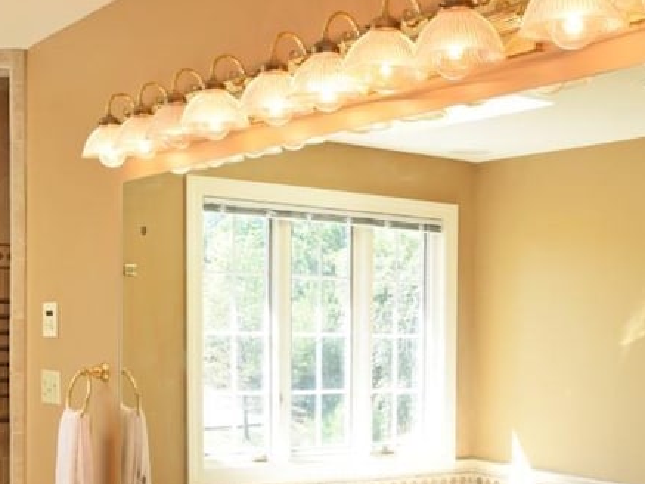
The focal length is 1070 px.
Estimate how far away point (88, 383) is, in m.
3.269
